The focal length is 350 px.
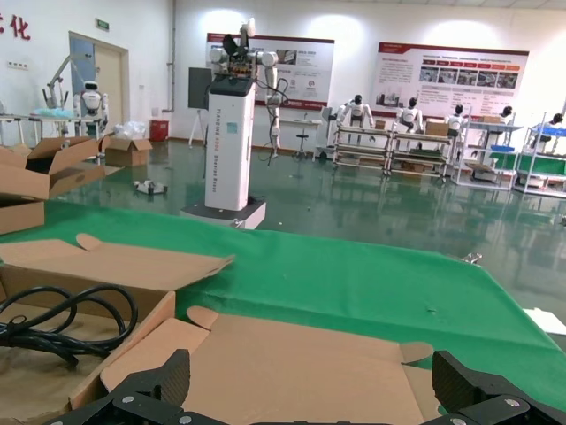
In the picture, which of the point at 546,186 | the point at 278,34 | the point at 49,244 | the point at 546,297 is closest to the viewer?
the point at 49,244

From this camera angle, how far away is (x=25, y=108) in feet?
15.014

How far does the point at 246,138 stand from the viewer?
2.563 metres

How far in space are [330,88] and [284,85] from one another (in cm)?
88.0

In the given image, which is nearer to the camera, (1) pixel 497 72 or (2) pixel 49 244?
(2) pixel 49 244

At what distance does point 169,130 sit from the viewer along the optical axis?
23.803ft

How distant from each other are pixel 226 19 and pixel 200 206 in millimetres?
5243

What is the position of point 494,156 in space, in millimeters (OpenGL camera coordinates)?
(3449, 959, -5646)

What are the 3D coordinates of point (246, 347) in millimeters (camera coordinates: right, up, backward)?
(-46, -158, -411)

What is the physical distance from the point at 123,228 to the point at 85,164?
271 mm

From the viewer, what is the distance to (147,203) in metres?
3.649

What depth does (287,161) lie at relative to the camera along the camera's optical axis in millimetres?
6470

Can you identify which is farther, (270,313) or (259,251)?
(259,251)

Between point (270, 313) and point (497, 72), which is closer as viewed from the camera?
point (270, 313)

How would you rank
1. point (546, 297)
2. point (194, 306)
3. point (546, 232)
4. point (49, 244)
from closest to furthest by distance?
point (194, 306)
point (49, 244)
point (546, 297)
point (546, 232)

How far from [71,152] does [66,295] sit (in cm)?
52.4

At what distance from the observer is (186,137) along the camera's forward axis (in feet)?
23.733

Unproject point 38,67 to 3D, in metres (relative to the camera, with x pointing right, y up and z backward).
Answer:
(-3.365, 2.005, -4.675)

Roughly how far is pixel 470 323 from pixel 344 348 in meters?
0.224

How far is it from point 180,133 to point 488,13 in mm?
6059

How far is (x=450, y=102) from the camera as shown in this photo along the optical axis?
6260 millimetres

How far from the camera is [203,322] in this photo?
44.4 centimetres

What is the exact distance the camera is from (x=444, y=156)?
5.941 metres
